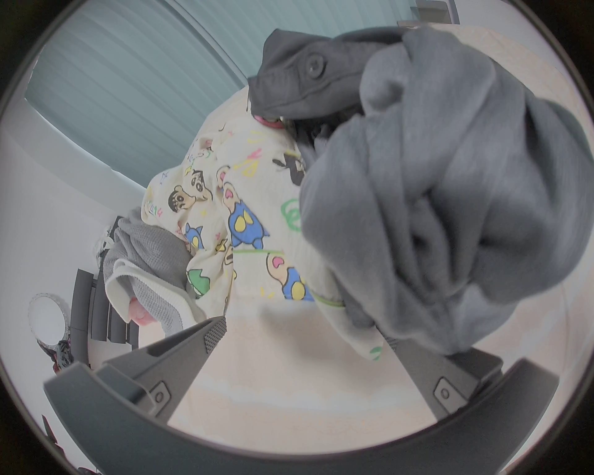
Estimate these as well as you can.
- Need to know the nearer one: the spot at (x=219, y=178) or the spot at (x=305, y=355). Answer in a sentence.
- The nearer one is the spot at (x=305, y=355).
- Need to know the nearer one: the spot at (x=320, y=290) or the spot at (x=183, y=227). Answer in a sentence.
- The nearer one is the spot at (x=320, y=290).
- Need to know the nearer one: the spot at (x=256, y=320) or the spot at (x=222, y=229). Answer in a sentence.
- The nearer one is the spot at (x=256, y=320).
- Tell me how far it is between the spot at (x=305, y=355) and the spot at (x=320, y=290). (in millimeters) Roughly is fine. Answer in a sentence.
- They're about 53 millimeters apart.
- 200 millimeters: is the spot at (x=255, y=294) farther than that from the camera? (yes/no)
- no
- What is the distance between the spot at (x=255, y=294) and the spot at (x=183, y=227), measured point to point, in millimeters? Roughly is fine. Tell me briefly.
- About 126 millimeters.
